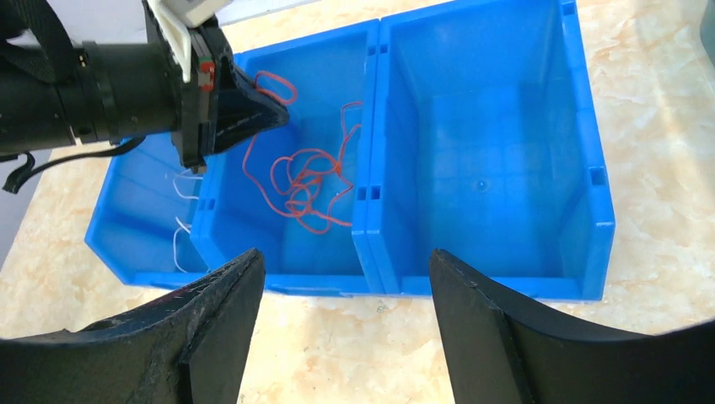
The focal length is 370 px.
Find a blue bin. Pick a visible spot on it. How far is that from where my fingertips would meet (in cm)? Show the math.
Where the fingertips would meet: pixel (348, 254), depth ≈ 14.9 cm
Blue bin: pixel (487, 188), depth ≈ 35.2 cm
Ahead = object depth - fingertip depth = 35.2 - 14.9 = 20.3 cm
Right of the fingertips ≈ 12.9 cm
Down from the fingertips ≈ -3.6 cm
Straight-line distance = √(ahead² + right² + down²) = √(20.3² + 12.9² + (-3.6)²) = 24.3 cm
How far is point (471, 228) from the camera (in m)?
0.343
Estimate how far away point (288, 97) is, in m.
0.422
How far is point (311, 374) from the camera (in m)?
0.350
